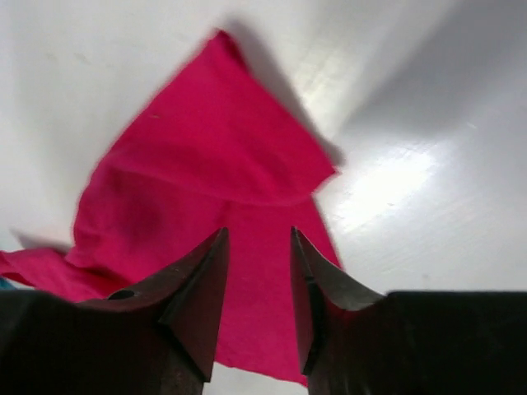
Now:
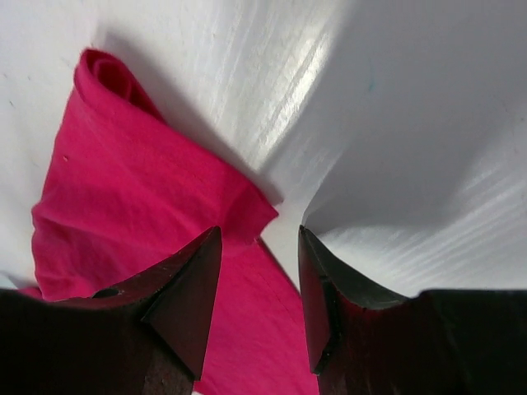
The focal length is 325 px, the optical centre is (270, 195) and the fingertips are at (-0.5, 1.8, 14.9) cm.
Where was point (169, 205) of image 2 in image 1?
[249, 158]
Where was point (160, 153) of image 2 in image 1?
[261, 115]
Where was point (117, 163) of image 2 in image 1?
[213, 122]
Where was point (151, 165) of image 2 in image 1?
[249, 125]
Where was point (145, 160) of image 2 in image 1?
[245, 121]
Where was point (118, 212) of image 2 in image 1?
[194, 165]
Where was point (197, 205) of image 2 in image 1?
[274, 161]
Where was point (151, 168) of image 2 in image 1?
[247, 127]
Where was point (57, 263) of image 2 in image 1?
[97, 217]
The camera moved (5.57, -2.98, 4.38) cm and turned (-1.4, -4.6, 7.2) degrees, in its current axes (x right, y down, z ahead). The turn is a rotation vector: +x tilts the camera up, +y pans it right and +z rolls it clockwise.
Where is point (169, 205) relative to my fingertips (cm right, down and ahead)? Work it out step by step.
In image 1: (249, 158)
Lens distortion: small
Without the rotation = (249, 158) rotated by (1.4, 4.6, -7.2) degrees = (270, 151)
Disparity in x = 270 - 169 = 101 px
Pixels from centre = 270 - 270 = 0 px
Depth = (focal length · move right - pixels from centre · move ahead) / disparity = (325 · 5.57 - 0 · 4.38) / 101 = (1810.25 - 0) / 101 = 1810.25 / 101 = 17.9 cm
Right of the camera = (x - centre x) · depth / focal length = (169 - 270) · 17.9 / 325 = -5.6 cm
Down from the camera = (y - centre y) · depth / focal length = (205 - 195) · 17.9 / 325 = 0.6 cm
Offset = (right, down, depth) - fingertips = (-5.6, 0.6, 17.9) - (-0.5, 1.8, 14.9) = (-5.1, -1.2, 3.0) cm
Between the fingers? no
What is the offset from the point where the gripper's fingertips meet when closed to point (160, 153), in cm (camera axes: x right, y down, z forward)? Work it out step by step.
In image 1: (261, 115)
Lens distortion: small
Without the rotation = (261, 115) rotated by (1.4, 4.6, -7.2) degrees = (277, 107)
Disparity in x = 277 - 160 = 117 px
Pixels from centre = 277 - 270 = 7 px
Depth = (focal length · move right - pixels from centre · move ahead) / disparity = (325 · 5.57 - 7 · 4.38) / 117 = (1810.25 - 30.66) / 117 = 1779.59 / 117 = 15.2 cm
Right of the camera = (x - centre x) · depth / focal length = (160 - 270) · 15.2 / 325 = -5.1 cm
Down from the camera = (y - centre y) · depth / focal length = (153 - 195) · 15.2 / 325 = -2.0 cm
Offset = (right, down, depth) - fingertips = (-5.1, -2.0, 15.2) - (-0.5, 1.8, 14.9) = (-4.6, -3.8, 0.3) cm
Between the fingers? no
